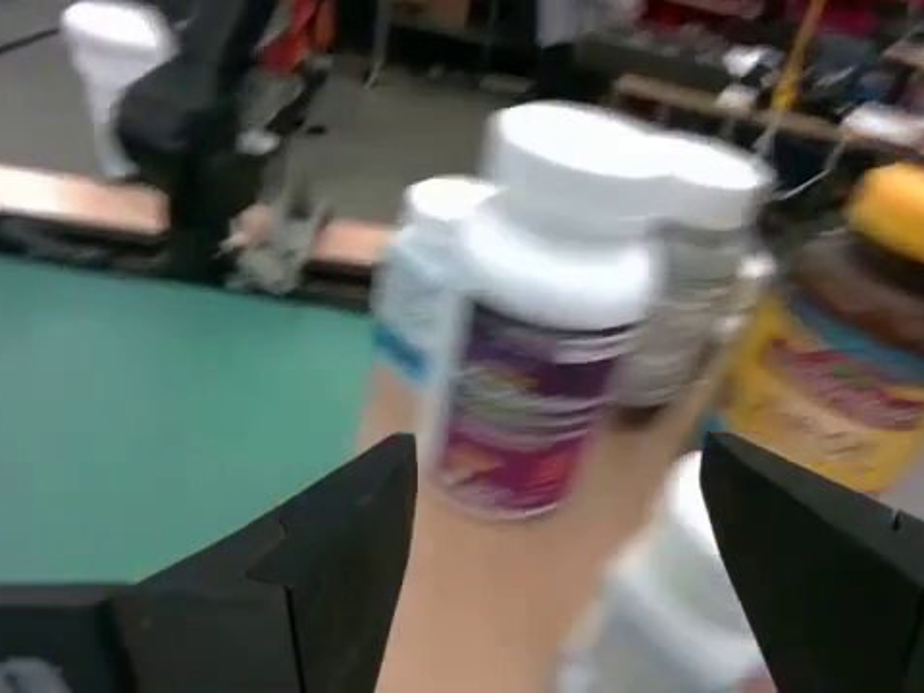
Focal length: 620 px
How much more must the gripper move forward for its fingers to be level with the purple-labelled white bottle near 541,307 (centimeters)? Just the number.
5.8
